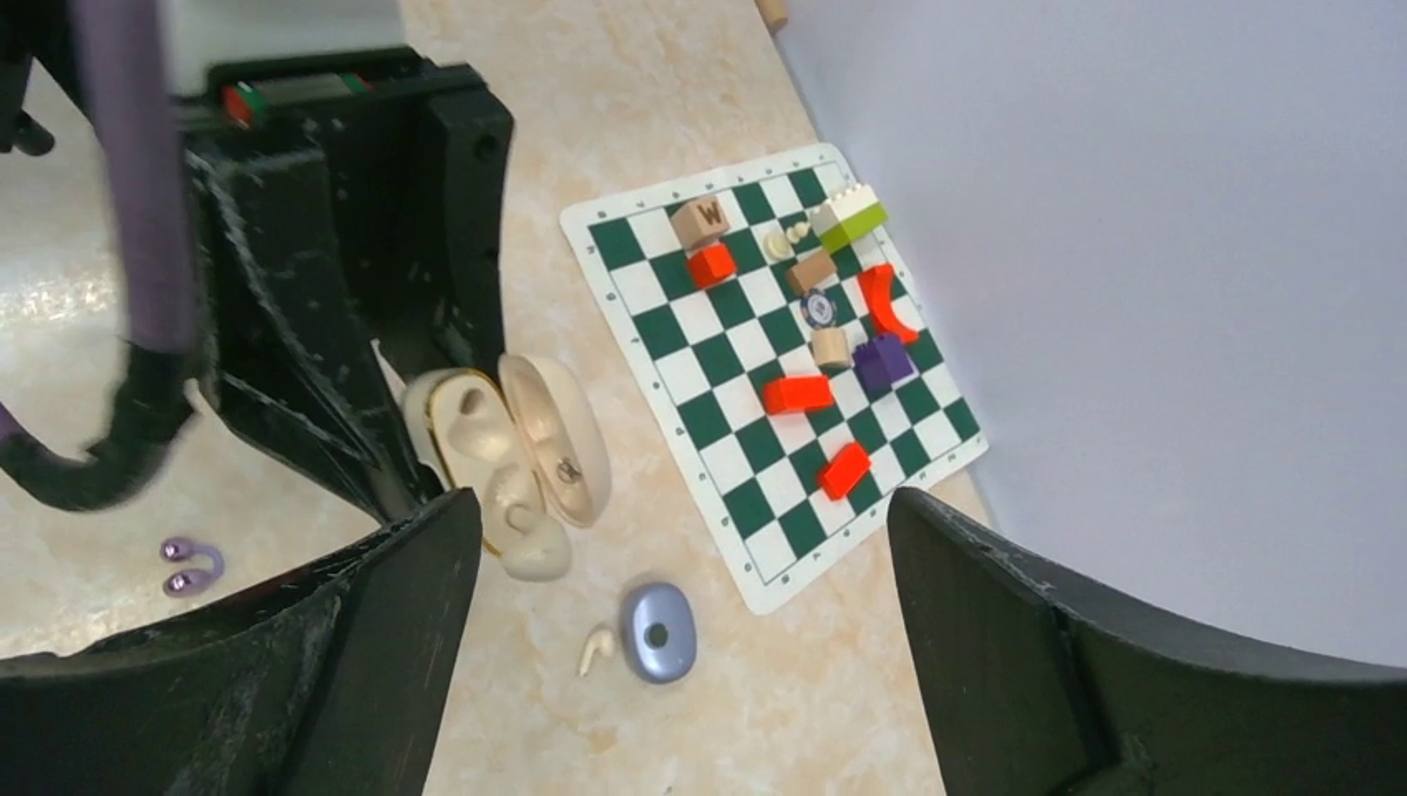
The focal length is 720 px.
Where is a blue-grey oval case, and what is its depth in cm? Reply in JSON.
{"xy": [657, 614], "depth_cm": 45.6}
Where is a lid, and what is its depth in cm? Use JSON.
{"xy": [545, 397], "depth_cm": 18.9}
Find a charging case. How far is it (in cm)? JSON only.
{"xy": [510, 443], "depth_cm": 19.4}
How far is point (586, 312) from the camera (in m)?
0.515
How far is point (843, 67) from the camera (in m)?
0.692
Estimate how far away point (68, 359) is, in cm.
35.3
